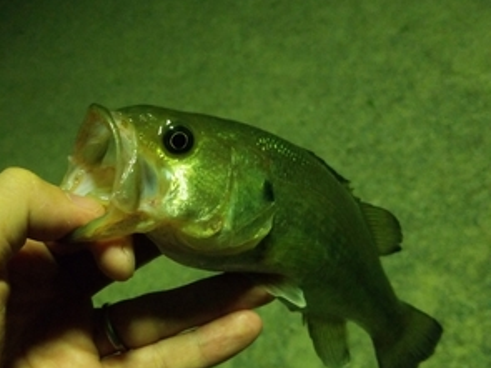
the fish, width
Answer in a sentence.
The width across the fish works out to 5.7 cm.
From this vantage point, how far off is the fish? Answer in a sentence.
Measured from the camera, the fish is 39.4 cm away.
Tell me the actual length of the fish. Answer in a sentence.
Measured end to end, the fish is approximately 17.0 cm.
